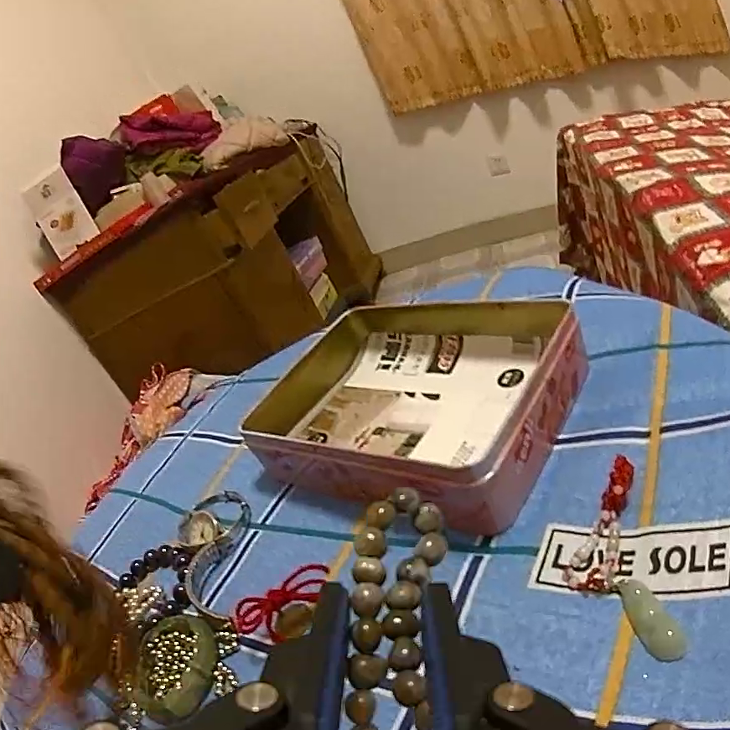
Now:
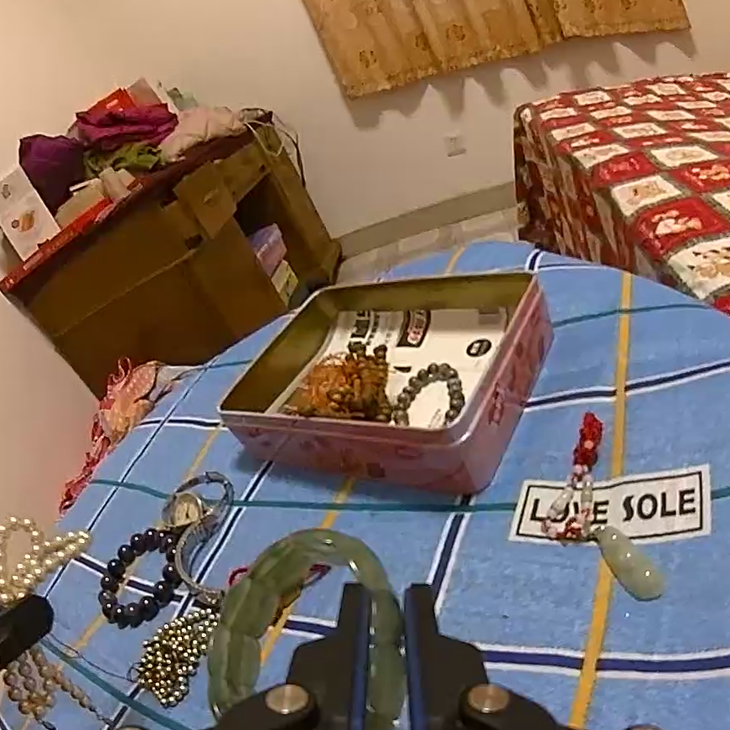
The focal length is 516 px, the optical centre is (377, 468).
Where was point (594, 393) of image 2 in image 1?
[627, 434]
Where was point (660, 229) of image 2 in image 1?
[702, 259]
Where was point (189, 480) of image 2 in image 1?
[208, 498]
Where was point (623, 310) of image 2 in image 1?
[662, 345]
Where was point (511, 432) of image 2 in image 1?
[538, 471]
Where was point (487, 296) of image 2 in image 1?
[521, 323]
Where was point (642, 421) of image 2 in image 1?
[675, 468]
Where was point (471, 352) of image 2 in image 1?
[502, 382]
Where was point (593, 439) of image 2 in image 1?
[623, 484]
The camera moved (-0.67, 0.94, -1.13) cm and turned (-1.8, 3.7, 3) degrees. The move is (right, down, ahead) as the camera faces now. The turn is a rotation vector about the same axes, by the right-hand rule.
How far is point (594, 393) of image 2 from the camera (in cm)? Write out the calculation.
Same point in image 1: (627, 434)
Lens distortion: too large to triangulate
Depth by eye ≈ 27.7 cm
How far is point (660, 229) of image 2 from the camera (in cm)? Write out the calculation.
Same point in image 1: (702, 259)
Lens distortion: too large to triangulate
Depth by eye ≈ 40.6 cm
